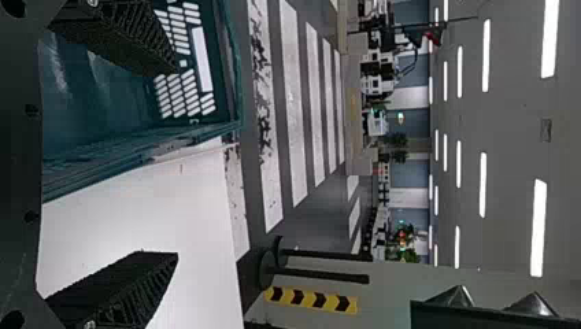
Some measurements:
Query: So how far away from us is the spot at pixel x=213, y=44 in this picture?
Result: About 40.9 cm.
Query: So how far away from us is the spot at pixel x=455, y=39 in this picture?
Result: About 800.0 cm.
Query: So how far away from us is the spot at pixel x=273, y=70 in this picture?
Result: About 284.8 cm.
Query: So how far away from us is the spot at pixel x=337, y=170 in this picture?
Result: About 579.4 cm.
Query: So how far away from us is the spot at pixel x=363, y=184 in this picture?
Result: About 996.5 cm.
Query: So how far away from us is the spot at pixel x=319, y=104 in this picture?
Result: About 453.0 cm.
